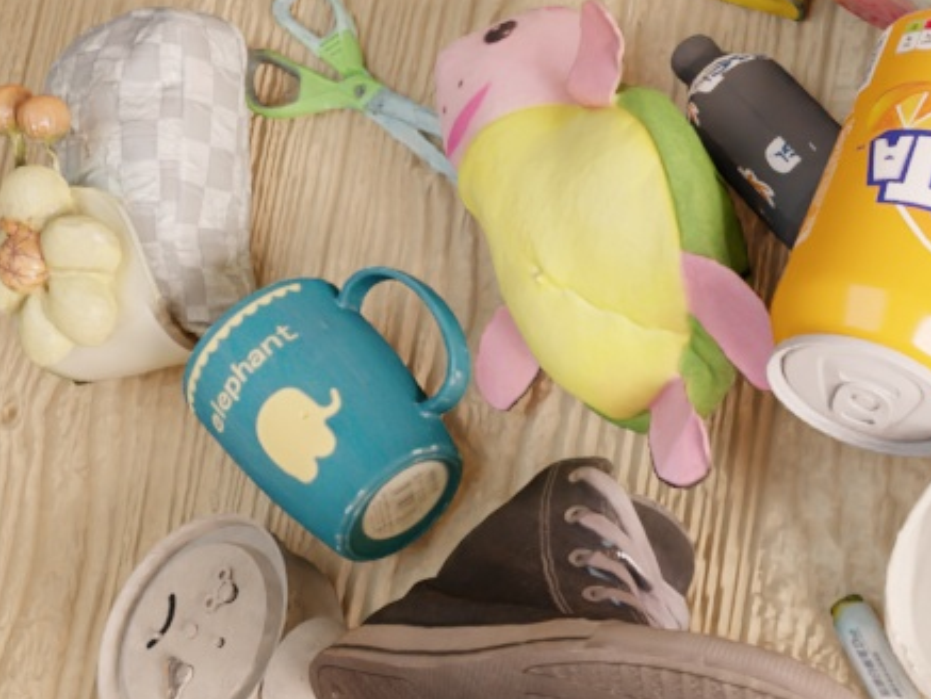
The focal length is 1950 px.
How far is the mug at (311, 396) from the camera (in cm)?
81.6
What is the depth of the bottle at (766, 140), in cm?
75.4
